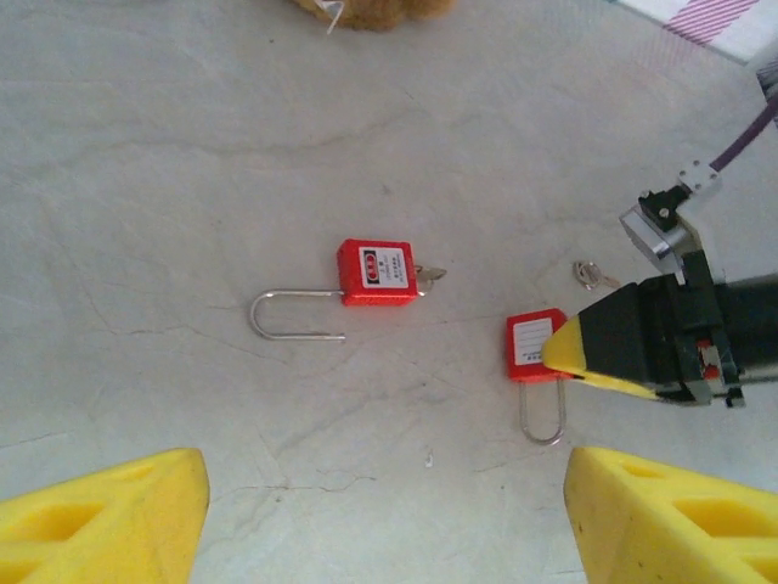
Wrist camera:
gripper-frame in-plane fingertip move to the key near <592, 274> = Right 7.1 inches, then down 3.6 inches.
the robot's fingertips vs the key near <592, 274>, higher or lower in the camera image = Lower.
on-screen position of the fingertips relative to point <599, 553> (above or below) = Above.
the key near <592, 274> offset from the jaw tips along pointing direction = 12.0 inches.
